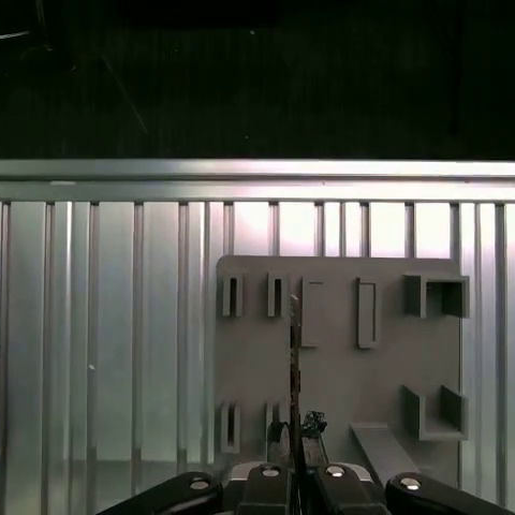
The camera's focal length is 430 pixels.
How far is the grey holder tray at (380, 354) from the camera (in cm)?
36.7
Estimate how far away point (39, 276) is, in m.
0.370
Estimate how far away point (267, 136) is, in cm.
116.6
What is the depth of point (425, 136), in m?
1.162
